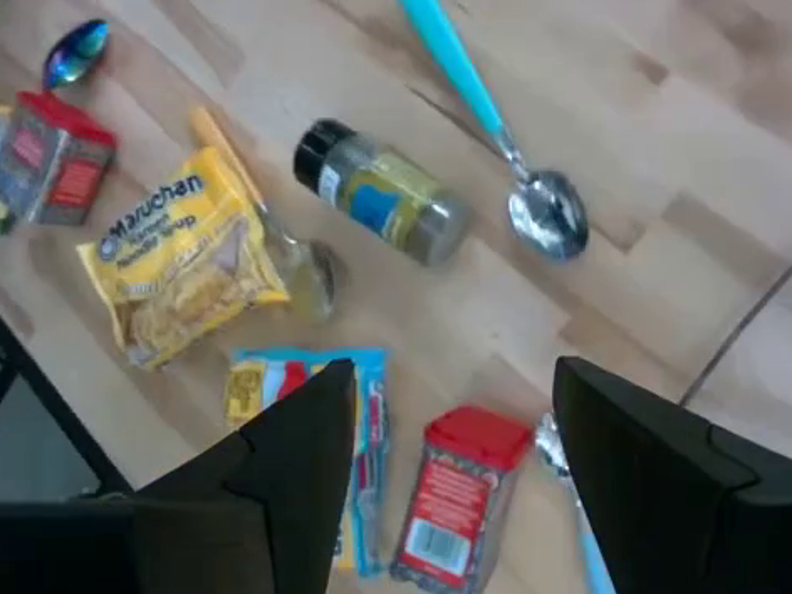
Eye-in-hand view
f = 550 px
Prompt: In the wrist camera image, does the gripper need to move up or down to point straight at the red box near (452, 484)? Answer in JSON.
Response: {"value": "down"}

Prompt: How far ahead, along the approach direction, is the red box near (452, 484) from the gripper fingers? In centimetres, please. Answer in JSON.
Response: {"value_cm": 11.7}

